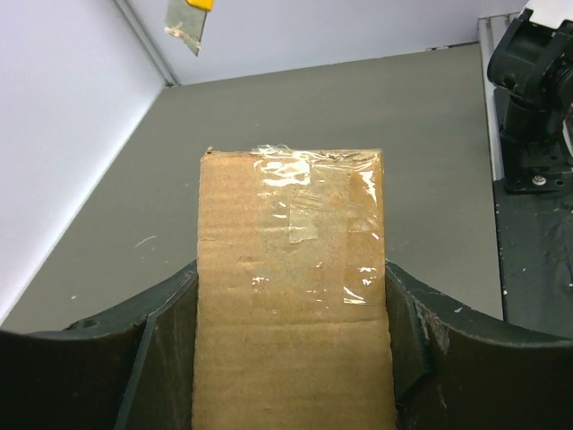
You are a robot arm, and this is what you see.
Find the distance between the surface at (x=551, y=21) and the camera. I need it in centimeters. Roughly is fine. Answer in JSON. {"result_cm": 34}
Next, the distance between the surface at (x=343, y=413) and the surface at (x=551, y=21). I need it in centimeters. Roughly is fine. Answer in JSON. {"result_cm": 42}
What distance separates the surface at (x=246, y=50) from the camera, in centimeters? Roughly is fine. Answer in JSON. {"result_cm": 80}
